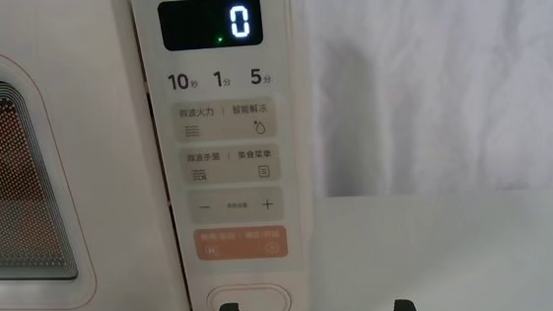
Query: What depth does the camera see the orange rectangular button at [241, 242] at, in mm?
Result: 248mm
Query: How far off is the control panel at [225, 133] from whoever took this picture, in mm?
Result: 222mm
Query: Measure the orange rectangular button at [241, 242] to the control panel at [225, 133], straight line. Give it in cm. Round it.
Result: 7cm
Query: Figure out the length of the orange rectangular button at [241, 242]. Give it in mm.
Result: 58mm
